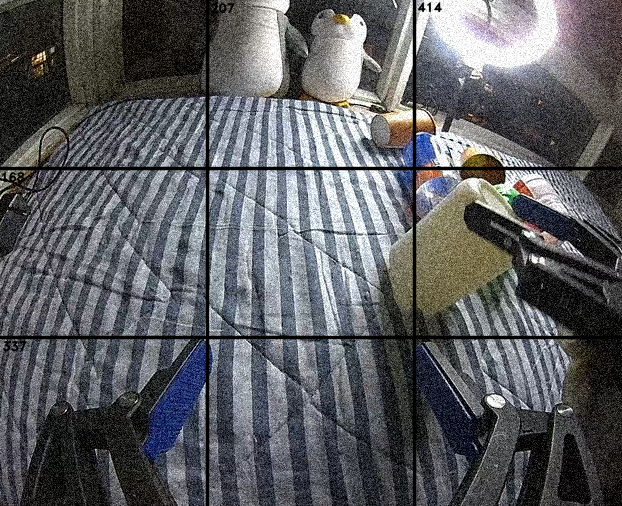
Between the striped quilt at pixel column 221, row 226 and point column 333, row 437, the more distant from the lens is the striped quilt at pixel column 221, row 226.
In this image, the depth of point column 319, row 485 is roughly 12.3 centimetres.
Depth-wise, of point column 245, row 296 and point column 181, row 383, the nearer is point column 181, row 383.
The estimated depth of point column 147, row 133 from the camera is 33.5 centimetres.
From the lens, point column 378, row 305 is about 21.5 centimetres away.
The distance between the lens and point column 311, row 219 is 26.8 centimetres.
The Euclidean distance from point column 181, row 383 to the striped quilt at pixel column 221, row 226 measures 17.7 centimetres.
